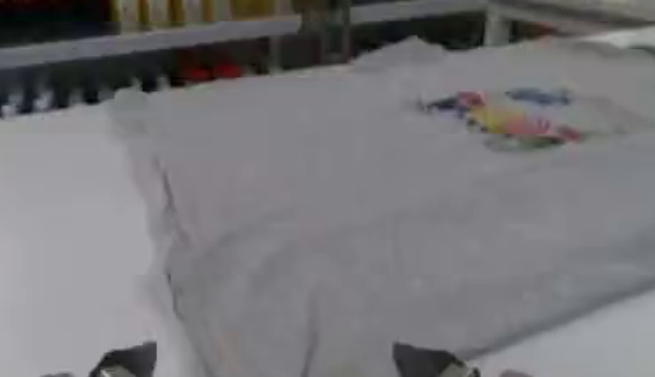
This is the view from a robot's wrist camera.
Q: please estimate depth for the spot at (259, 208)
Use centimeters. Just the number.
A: 37.2
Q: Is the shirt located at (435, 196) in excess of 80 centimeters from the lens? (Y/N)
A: N
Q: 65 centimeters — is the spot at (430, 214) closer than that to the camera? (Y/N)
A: Y
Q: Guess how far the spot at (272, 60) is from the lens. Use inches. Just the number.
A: 62.2
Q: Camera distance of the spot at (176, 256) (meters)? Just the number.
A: 0.319
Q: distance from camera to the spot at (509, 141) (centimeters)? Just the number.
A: 47.1
